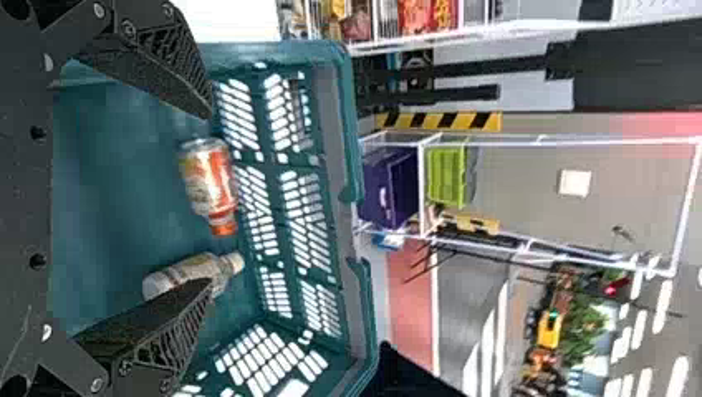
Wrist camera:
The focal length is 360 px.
How far off is pixel <658, 283> from whoever took this picture? (in m) Answer in JSON. -> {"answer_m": 5.43}
Check which of pixel <411, 313> and pixel <699, 187> is farther from the camera. Answer in JSON. -> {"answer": "pixel <411, 313>"}
i need the depth for pixel <528, 25>
(in m) Answer in JSON. -> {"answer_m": 0.92}
